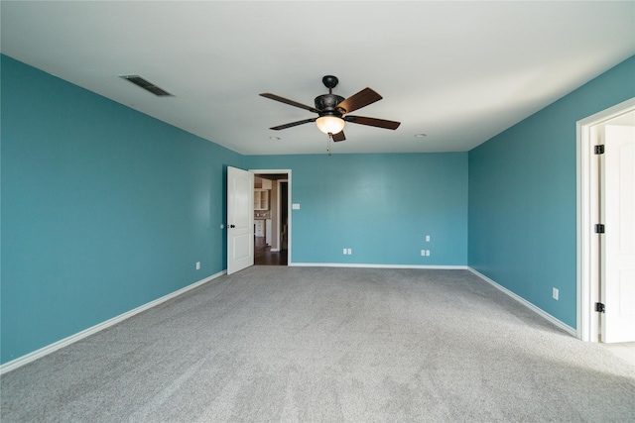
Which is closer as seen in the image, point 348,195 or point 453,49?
point 453,49

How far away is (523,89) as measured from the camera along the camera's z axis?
241 centimetres

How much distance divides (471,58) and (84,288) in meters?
4.03

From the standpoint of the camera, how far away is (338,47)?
178 cm

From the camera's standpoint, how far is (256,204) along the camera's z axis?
8914mm

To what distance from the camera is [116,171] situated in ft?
8.90

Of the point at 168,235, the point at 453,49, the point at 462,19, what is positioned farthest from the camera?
the point at 168,235

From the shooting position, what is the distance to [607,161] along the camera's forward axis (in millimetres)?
2277

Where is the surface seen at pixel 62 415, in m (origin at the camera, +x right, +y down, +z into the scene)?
(-1.55, 1.24, 1.49)

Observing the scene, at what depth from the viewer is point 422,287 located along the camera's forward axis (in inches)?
156

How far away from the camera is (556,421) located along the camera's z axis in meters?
1.45

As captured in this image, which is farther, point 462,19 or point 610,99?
point 610,99

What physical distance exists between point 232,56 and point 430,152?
174 inches

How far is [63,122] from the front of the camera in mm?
2250

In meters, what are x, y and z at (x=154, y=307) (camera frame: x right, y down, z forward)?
(-2.07, 1.22, 3.12)

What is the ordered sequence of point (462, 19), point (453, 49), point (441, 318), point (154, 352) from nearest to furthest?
1. point (462, 19)
2. point (453, 49)
3. point (154, 352)
4. point (441, 318)

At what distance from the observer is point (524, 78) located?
2201 millimetres

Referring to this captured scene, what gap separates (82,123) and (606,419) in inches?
183

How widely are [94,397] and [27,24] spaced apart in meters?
2.46

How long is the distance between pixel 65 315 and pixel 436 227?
5.64 metres

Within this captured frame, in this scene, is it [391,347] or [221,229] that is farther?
[221,229]

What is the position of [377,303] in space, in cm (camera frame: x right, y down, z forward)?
(81, 124, 329)

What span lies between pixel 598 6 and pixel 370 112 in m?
1.82
